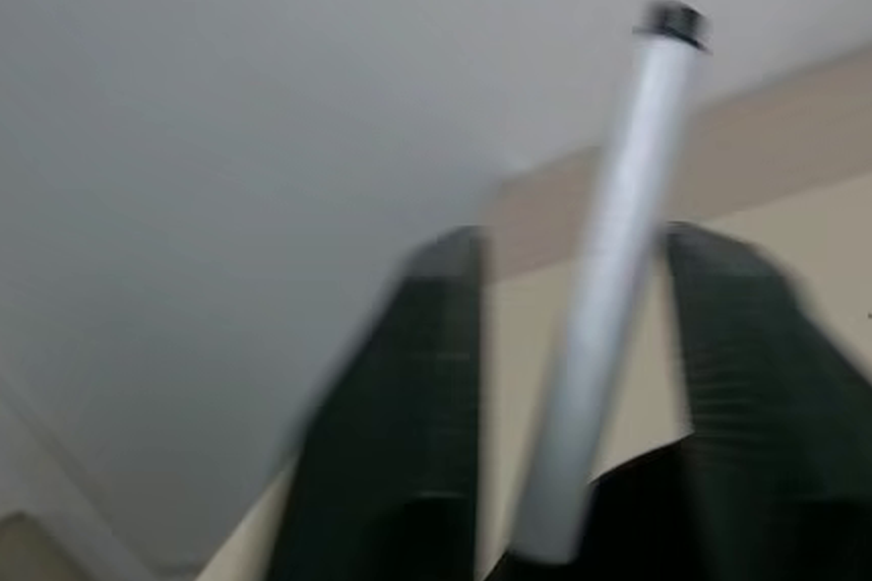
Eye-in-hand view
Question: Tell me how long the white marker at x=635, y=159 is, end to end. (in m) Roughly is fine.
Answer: 0.07 m.

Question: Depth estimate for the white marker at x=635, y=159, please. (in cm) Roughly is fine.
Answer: 10 cm.

